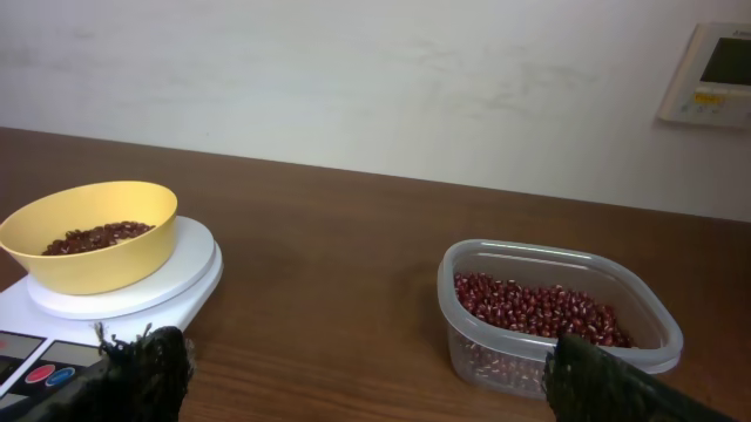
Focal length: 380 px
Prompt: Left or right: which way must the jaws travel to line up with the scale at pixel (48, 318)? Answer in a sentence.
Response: It's left for the scale at pixel (48, 318).

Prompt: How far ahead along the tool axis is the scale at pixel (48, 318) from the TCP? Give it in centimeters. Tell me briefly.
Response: Still 15.1 cm.

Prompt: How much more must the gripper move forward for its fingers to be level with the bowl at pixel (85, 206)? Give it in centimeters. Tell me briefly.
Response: Close to 23.8 cm.

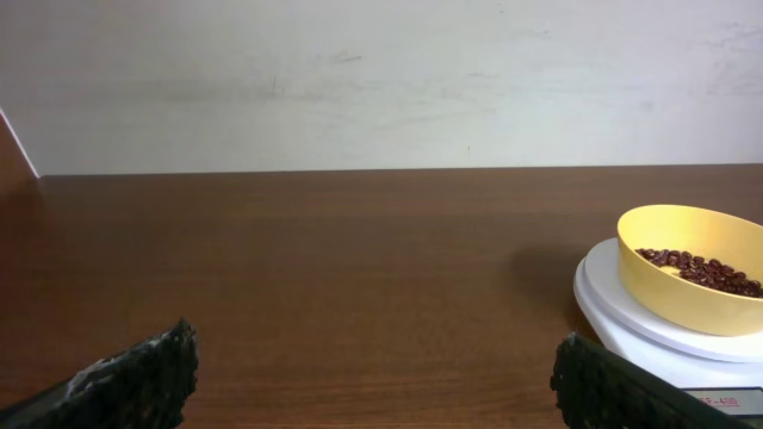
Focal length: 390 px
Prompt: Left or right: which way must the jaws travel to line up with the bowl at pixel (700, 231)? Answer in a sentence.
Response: It's right for the bowl at pixel (700, 231).

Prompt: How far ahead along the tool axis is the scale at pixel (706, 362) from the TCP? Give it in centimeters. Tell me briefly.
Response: Still 12.1 cm.

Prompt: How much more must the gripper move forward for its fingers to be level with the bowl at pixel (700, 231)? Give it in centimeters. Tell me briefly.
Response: Close to 21.4 cm.

